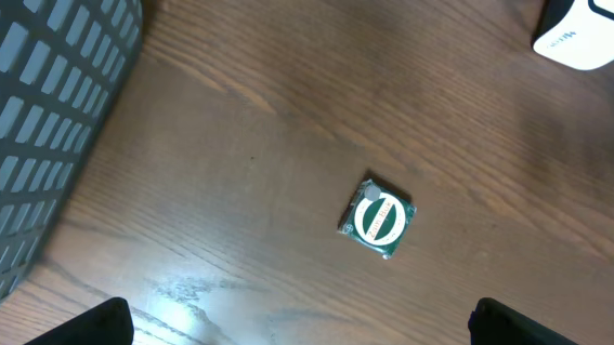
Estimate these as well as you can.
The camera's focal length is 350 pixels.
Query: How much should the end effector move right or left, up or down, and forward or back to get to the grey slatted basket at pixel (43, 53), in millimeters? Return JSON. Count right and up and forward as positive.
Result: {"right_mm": -154, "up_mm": 57, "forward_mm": 155}
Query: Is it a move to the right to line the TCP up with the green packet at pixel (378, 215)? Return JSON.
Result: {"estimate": true}
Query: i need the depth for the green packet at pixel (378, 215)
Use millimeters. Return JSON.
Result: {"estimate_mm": 377}
